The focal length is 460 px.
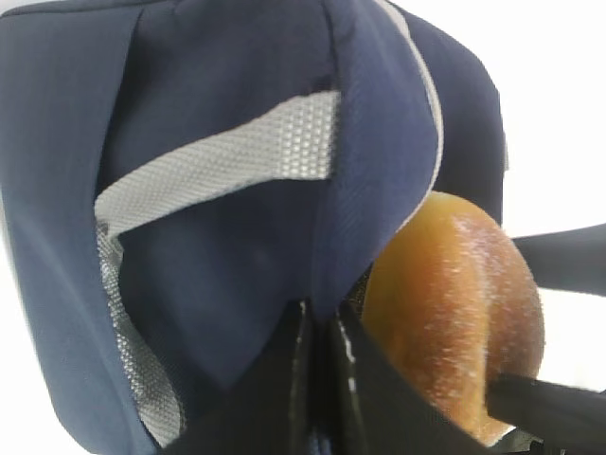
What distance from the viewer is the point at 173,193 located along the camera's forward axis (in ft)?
0.398

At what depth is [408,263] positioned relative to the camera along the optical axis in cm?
13.7

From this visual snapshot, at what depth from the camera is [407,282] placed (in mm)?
135

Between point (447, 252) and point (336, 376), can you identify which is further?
point (447, 252)

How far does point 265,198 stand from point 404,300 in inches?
2.00

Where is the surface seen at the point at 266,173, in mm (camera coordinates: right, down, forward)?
(-9, -9, 110)

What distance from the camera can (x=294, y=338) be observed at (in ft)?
0.312

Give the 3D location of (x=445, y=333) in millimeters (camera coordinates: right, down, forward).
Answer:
(40, 34, 130)

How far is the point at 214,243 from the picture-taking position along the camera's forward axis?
0.410ft

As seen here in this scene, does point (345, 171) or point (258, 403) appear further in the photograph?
point (345, 171)

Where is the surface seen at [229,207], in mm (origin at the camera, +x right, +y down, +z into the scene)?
(-19, -1, 121)

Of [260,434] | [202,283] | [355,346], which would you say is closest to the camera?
[260,434]

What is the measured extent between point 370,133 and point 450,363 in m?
0.067

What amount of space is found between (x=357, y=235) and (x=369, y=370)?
0.034 meters

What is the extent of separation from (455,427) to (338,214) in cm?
5.2

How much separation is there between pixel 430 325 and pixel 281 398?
6.8 cm

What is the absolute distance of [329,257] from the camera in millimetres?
108

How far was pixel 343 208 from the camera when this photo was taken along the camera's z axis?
0.107 meters

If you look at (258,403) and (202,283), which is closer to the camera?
(258,403)

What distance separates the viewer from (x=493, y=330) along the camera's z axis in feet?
0.451

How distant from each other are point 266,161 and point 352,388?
54mm

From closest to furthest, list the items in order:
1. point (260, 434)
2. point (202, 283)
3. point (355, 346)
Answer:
point (260, 434) → point (355, 346) → point (202, 283)

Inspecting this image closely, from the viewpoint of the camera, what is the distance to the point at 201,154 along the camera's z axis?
116 mm
